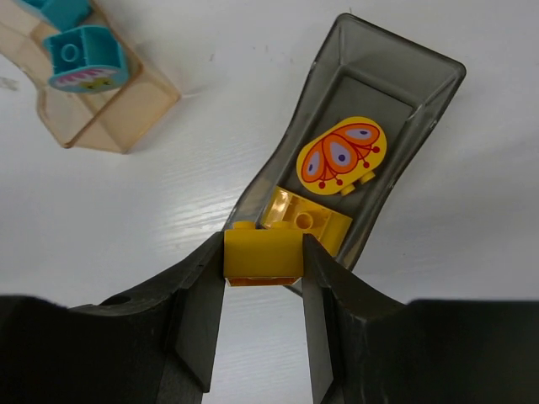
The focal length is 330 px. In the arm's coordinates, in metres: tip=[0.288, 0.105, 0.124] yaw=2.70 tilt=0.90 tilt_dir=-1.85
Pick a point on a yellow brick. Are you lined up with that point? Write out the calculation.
Yellow brick: pixel (263, 253)
Where the gripper would land, going straight down: (263, 241)
Offset right in the image ≈ 0.004 m
Offset up in the image ≈ -0.002 m
Image right, in the arm's axes = (cos(yaw), sin(yaw)) = (cos(2.70), sin(2.70)) = (-0.904, 0.427)
Image up, in the arm's axes = (-sin(yaw), cos(yaw)) = (-0.427, -0.904)
Move = offset right × image right + offset up × image up = 0.004 × (-0.904, 0.427) + (-0.002) × (-0.427, -0.904) = (-0.003, 0.004) m
Target = tip + move = (0.288, 0.105) + (-0.003, 0.004) = (0.285, 0.109) m
Length of the move = √((-0.003)² + 0.004²) = 0.005 m
Lined up (within 0.02 m)? 0.005 < 0.02, so yes
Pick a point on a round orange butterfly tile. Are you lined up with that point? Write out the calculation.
Round orange butterfly tile: pixel (341, 156)
Where the gripper would land, going straight down: (263, 241)
Offset right in the image ≈ 0.032 m
Offset up in the image ≈ 0.048 m
Image right, in the arm's axes = (cos(yaw), sin(yaw)) = (cos(2.70), sin(2.70)) = (-0.904, 0.427)
Image up, in the arm's axes = (-sin(yaw), cos(yaw)) = (-0.427, -0.904)
Move = offset right × image right + offset up × image up = 0.032 × (-0.904, 0.427) + 0.048 × (-0.427, -0.904) = (-0.049, -0.030) m
Target = tip + move = (0.288, 0.105) + (-0.049, -0.030) = (0.239, 0.075) m
Length of the move = √((-0.049)² + (-0.030)²) = 0.057 m
Lined up (within 0.02 m)? 0.057 ≥ 0.02, so no
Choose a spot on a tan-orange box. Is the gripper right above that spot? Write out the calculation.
Tan-orange box: pixel (114, 126)
Where the gripper would land, going straight down: (263, 241)
Offset right in the image ≈ -0.129 m
Offset up in the image ≈ 0.073 m
Image right, in the arm's axes = (cos(yaw), sin(yaw)) = (cos(2.70), sin(2.70)) = (-0.904, 0.427)
Image up, in the arm's axes = (-sin(yaw), cos(yaw)) = (-0.427, -0.904)
Move = offset right × image right + offset up × image up = -0.129 × (-0.904, 0.427) + 0.073 × (-0.427, -0.904) = (0.085, -0.121) m
Target = tip + move = (0.288, 0.105) + (0.085, -0.121) = (0.373, -0.016) m
Length of the move = √(0.085² + (-0.121)²) = 0.148 m
Lined up (within 0.02 m)? 0.148 ≥ 0.02, so no
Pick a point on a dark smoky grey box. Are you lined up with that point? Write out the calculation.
Dark smoky grey box: pixel (383, 84)
Where the gripper would land, going straight down: (263, 241)
Offset right in the image ≈ 0.064 m
Offset up in the image ≈ 0.108 m
Image right, in the arm's axes = (cos(yaw), sin(yaw)) = (cos(2.70), sin(2.70)) = (-0.904, 0.427)
Image up, in the arm's axes = (-sin(yaw), cos(yaw)) = (-0.427, -0.904)
Move = offset right × image right + offset up × image up = 0.064 × (-0.904, 0.427) + 0.108 × (-0.427, -0.904) = (-0.104, -0.070) m
Target = tip + move = (0.288, 0.105) + (-0.104, -0.070) = (0.184, 0.035) m
Length of the move = √((-0.104)² + (-0.070)²) = 0.125 m
Lined up (within 0.02 m)? 0.125 ≥ 0.02, so no
